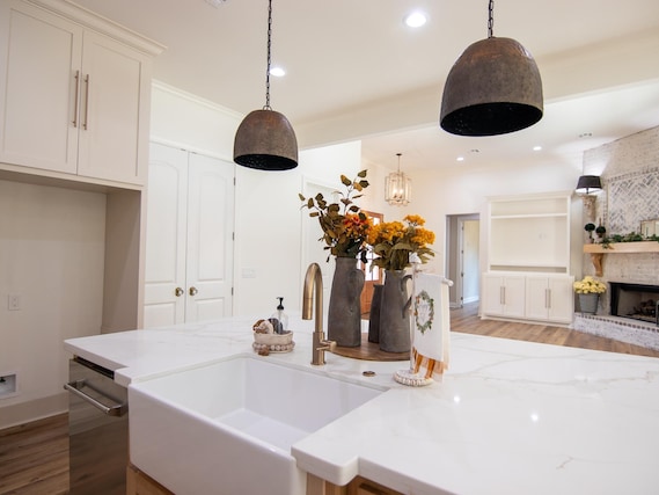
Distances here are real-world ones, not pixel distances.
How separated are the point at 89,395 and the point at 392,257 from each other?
1259mm

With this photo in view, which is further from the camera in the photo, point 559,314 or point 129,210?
point 559,314

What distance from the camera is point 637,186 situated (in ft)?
18.1

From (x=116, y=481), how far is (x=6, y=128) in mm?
2027

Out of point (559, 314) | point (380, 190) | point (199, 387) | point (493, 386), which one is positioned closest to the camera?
point (493, 386)

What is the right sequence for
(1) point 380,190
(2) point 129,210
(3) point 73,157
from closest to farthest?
(3) point 73,157 < (2) point 129,210 < (1) point 380,190

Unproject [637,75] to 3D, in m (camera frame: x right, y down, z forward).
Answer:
(2.24, -1.24, 2.65)

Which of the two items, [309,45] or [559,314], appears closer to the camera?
[309,45]

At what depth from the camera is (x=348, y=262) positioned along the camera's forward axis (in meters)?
1.53

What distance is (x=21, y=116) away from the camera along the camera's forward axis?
2.24 m

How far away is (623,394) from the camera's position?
1.06 metres

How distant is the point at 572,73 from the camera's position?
113 inches

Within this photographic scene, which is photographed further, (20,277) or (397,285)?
(20,277)

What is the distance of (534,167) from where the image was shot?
23.0ft

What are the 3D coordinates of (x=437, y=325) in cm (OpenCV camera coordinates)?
(29, 21, 100)

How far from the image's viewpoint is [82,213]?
306cm

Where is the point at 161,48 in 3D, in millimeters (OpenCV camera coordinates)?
(-1252, -1491, 2865)

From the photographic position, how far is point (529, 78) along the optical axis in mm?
1008

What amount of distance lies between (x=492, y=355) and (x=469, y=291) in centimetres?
873

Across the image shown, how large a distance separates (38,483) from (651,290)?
282 inches

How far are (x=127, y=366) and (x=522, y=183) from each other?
751 centimetres

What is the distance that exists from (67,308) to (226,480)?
9.26ft

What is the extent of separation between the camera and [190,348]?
1.56m
